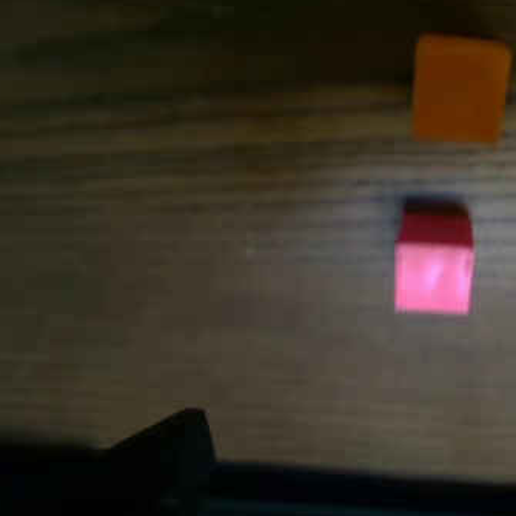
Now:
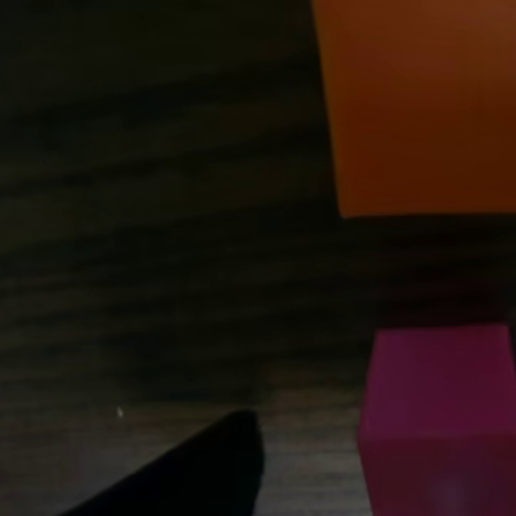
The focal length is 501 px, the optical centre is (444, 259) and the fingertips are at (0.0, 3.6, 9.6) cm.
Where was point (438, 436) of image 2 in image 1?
[432, 246]
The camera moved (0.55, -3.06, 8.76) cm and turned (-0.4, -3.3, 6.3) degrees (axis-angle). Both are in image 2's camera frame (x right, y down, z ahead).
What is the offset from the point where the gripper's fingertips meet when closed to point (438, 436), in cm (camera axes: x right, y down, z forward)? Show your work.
Match in image 1: (432, 246)
Lens distortion: small
Without the rotation = (432, 246) rotated by (0.4, 3.3, -6.3) degrees = (459, 242)
Parallax in y = 242 − 436 = -194 px
Pixels from centre = 242 − 259 = -17 px
Depth = (focal length × move down − pixels from centre × move ahead) ÷ parallax = (501 × (-3.06) − (-17) × 8.76) ÷ (-194) = (-1533.06 − (-148.92)) ÷ (-194) = -1384.14 ÷ (-194) = 7.1 cm
Right of the camera = (x − centre x) × depth ÷ focal length = (438 − 444) × 7.1 ÷ 501 = -0.1 cm
Down from the camera = (y − centre y) × depth ÷ focal length = (436 − 259) × 7.1 ÷ 501 = 2.5 cm
From the fingertips = (right, down, depth) − fingertips = (-0.1, 2.5, 7.1) − (0.0, 3.6, 9.6) = (-0.1, -1.1, -2.5) cm
Would closing now pinch that exact spot? no
